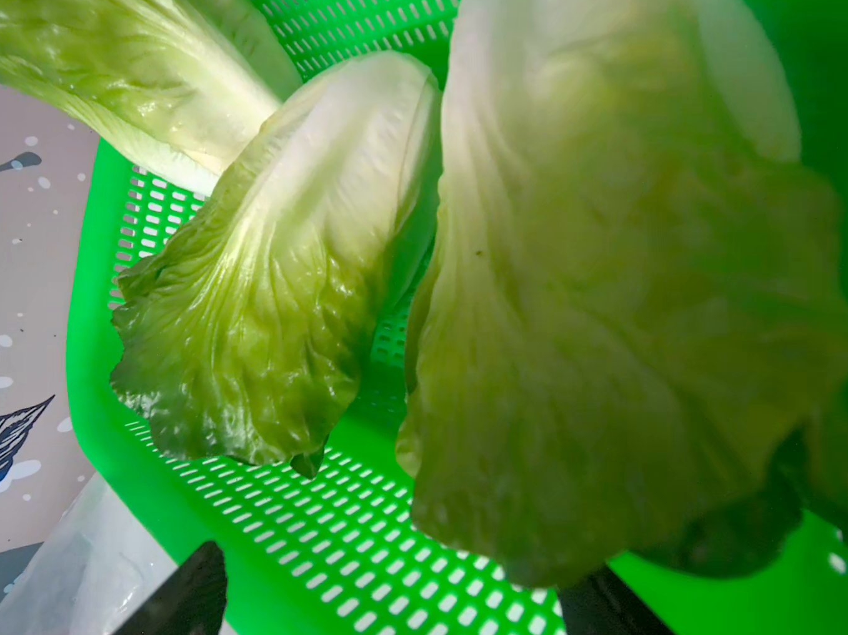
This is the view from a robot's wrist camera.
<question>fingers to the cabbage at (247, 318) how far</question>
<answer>Around 102 millimeters</answer>
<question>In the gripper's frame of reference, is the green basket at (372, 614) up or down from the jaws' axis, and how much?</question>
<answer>49 millimeters down</answer>
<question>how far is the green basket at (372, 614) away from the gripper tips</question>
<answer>Around 52 millimeters</answer>
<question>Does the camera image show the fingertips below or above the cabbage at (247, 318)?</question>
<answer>Below</answer>
